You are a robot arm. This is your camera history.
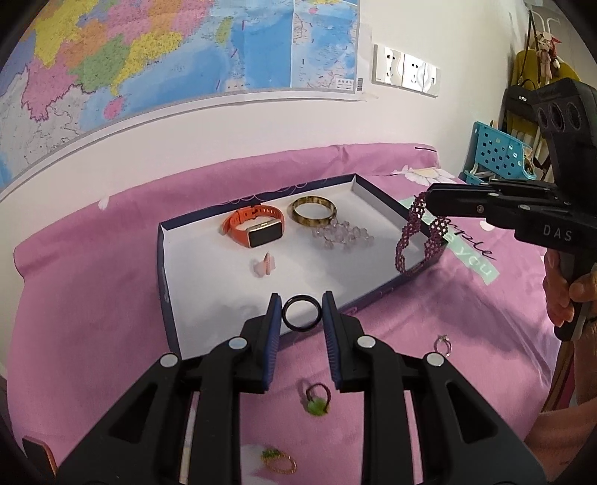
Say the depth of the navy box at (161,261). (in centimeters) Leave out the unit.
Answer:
20.4
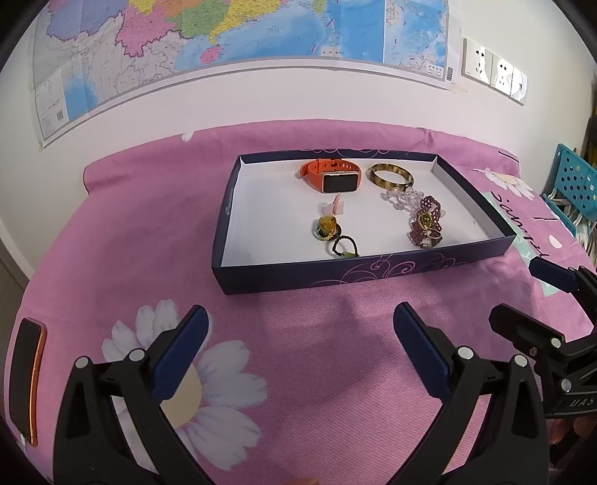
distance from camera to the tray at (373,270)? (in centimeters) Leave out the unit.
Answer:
16.2
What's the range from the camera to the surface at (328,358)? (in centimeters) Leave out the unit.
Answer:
13.1
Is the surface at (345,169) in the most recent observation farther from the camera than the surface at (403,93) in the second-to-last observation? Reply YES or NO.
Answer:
NO
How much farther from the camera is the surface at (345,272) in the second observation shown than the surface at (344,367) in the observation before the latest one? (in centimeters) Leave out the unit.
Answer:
9.0
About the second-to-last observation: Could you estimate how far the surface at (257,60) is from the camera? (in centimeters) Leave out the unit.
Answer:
26.3
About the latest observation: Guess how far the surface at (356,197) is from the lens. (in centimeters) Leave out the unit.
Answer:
25.2
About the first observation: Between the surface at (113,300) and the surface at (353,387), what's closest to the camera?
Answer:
surface at (353,387)
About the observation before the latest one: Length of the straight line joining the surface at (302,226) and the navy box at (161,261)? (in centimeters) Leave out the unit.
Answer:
17.3
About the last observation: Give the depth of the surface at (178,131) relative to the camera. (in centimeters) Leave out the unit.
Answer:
33.1
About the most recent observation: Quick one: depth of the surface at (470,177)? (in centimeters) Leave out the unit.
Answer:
31.2
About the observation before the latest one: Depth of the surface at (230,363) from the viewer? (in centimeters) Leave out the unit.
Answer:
6.7
